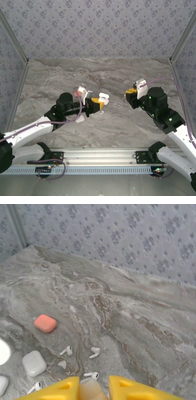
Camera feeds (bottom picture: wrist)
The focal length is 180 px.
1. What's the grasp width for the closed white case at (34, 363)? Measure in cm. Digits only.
4.6
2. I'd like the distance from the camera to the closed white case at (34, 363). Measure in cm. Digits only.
40.4
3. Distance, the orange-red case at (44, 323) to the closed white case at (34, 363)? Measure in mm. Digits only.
119
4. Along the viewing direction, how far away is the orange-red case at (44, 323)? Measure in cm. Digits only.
48.5
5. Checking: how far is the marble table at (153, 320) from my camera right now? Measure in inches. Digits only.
19.2
